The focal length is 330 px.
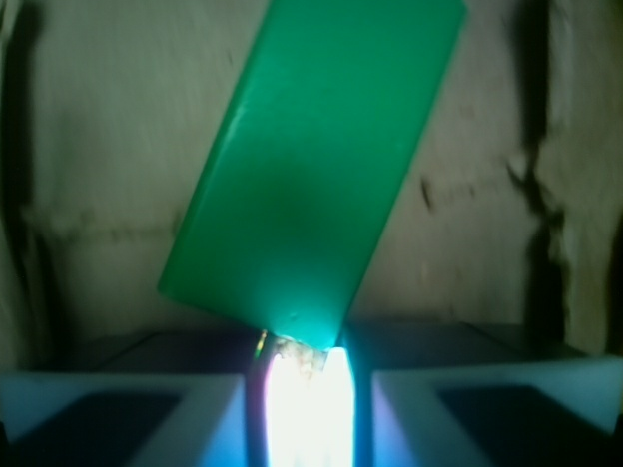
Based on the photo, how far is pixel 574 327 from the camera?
8.1 centimetres

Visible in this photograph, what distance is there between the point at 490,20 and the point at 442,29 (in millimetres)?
25

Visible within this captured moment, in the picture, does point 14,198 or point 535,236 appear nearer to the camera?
point 14,198

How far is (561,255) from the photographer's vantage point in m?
0.077

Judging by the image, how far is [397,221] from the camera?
0.224 ft

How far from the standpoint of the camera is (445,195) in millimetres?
70

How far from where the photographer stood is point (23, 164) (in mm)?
51

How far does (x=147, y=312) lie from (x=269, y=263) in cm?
2.8

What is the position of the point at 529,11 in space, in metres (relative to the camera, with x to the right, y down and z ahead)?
(0.049, -0.050, 0.069)

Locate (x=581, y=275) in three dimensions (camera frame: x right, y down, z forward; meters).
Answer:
(0.067, 0.010, 0.079)

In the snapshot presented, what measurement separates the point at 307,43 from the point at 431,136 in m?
0.032

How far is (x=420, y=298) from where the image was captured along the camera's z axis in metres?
0.072

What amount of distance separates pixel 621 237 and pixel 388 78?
7.9 cm

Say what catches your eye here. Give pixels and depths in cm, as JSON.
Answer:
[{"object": "brown paper liner", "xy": [102, 183], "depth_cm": 5.4}, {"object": "tilted green block", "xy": [317, 163], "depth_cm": 5.1}]

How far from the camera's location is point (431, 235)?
0.231 feet

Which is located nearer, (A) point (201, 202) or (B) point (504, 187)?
(A) point (201, 202)

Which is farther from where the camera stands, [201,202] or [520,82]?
[520,82]

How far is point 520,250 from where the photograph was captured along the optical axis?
0.075 metres
